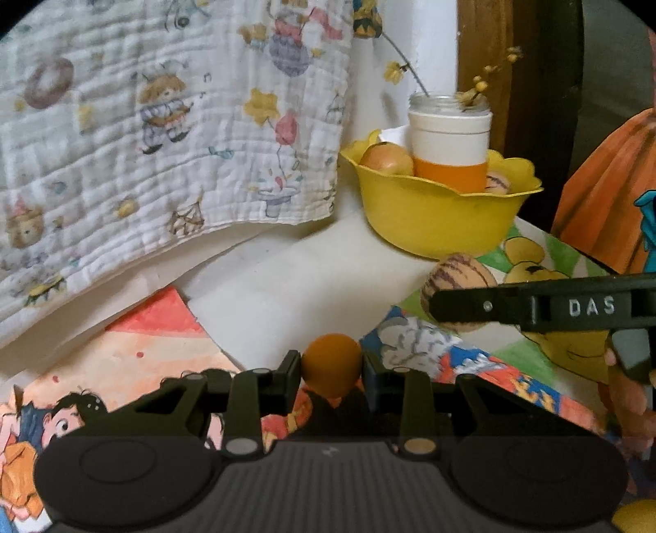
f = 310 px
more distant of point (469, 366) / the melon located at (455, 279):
Point (469, 366).
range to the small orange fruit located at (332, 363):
13.9 centimetres.
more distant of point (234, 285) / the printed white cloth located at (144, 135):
Point (234, 285).
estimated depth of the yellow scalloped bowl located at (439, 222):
25.2 centimetres.
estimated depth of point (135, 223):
18.4 centimetres.
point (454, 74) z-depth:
32.5 centimetres.
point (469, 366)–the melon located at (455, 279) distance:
7.3 centimetres.
